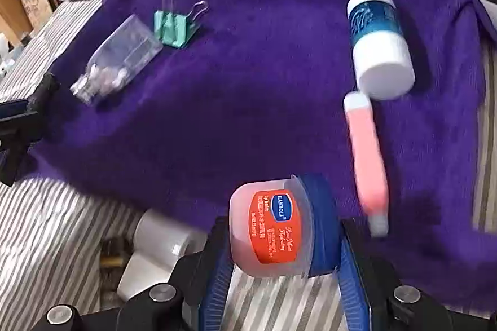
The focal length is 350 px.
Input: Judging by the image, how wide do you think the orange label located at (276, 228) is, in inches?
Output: 0.7
